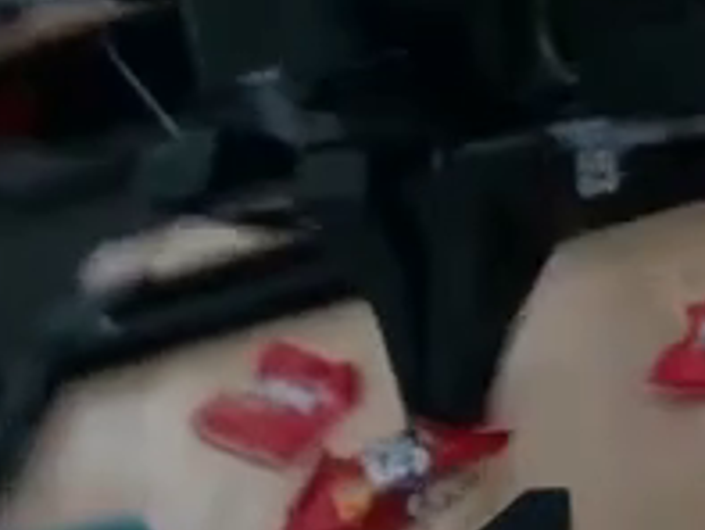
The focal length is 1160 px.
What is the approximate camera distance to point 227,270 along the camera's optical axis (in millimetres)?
708

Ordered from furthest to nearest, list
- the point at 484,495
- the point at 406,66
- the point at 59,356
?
the point at 59,356
the point at 484,495
the point at 406,66

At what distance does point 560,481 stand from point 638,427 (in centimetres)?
4.0

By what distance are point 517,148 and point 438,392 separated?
6.7 centimetres

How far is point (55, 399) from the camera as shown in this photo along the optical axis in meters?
0.68

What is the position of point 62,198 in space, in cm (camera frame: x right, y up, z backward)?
(-81.6, 18.5, -362.0)

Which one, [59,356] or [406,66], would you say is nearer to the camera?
[406,66]

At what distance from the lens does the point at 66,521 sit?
0.56 m

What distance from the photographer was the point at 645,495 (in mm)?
414

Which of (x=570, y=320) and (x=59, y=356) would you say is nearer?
(x=570, y=320)

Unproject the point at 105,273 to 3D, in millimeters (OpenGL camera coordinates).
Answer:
(-153, -7, -792)

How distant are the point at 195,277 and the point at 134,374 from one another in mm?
75

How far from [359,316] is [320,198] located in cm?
31.2

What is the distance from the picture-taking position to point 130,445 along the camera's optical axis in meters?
0.60

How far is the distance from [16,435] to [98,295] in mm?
131

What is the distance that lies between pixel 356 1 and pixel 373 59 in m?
0.03

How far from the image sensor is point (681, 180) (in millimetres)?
600

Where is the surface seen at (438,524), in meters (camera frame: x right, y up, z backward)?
(0.034, -0.101, -0.449)

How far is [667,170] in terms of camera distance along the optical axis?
0.60 metres

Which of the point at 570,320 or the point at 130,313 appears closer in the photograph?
the point at 570,320

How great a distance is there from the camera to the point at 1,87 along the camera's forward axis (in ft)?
10.78

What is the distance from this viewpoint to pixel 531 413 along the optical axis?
0.49 m

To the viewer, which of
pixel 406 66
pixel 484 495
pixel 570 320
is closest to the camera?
pixel 406 66
